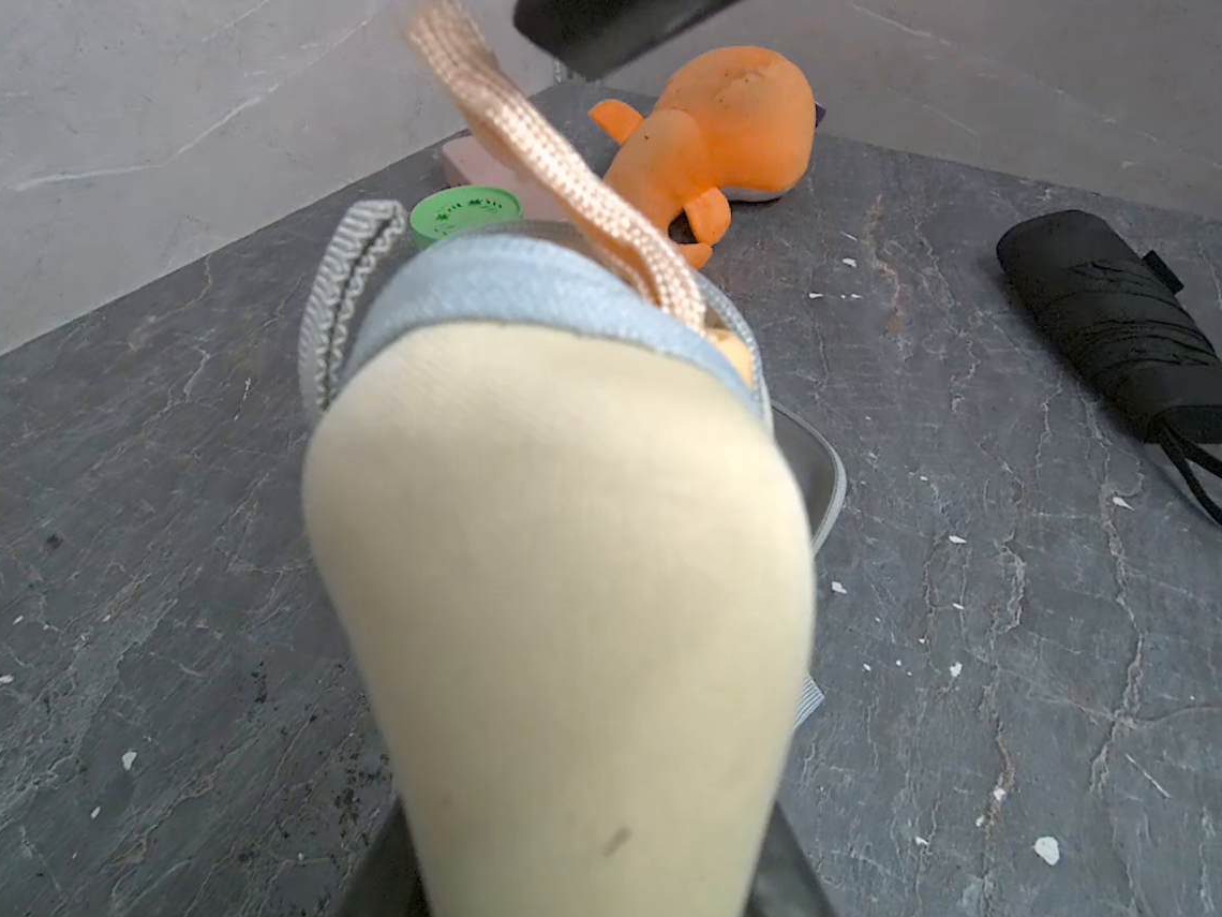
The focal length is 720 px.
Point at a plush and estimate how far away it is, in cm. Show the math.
Position in the image: (719, 146)
Edges: (667, 85), (769, 200)
Apparent size = sqrt((769 - 667)^2 + (200 - 85)^2) = 154 px
Physical size ≈ 10.4 cm
Distance = focal length * physical size / apparent size = 720 * 10.4 / 154 = 48.6 cm
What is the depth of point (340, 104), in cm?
59.5
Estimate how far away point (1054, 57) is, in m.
0.56
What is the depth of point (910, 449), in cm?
34.6
